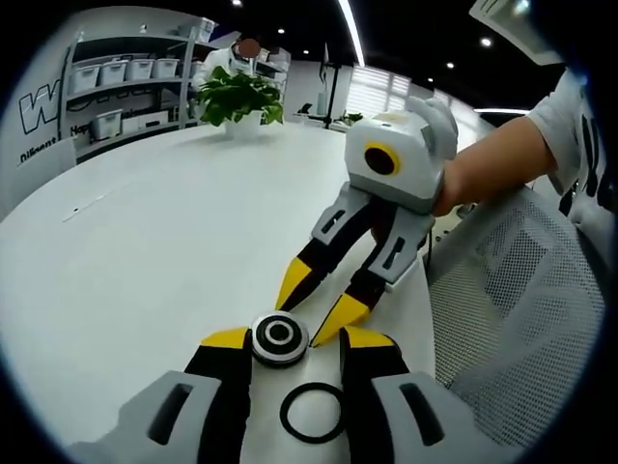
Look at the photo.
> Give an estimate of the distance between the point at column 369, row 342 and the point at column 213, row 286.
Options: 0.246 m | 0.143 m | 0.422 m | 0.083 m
0.143 m
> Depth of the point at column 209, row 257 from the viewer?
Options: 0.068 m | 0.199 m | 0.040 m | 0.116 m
0.199 m
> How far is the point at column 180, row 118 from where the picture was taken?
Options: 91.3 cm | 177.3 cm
177.3 cm
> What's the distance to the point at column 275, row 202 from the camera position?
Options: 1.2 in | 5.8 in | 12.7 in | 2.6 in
12.7 in
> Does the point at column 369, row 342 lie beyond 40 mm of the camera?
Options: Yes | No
Yes
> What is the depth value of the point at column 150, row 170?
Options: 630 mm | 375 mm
375 mm
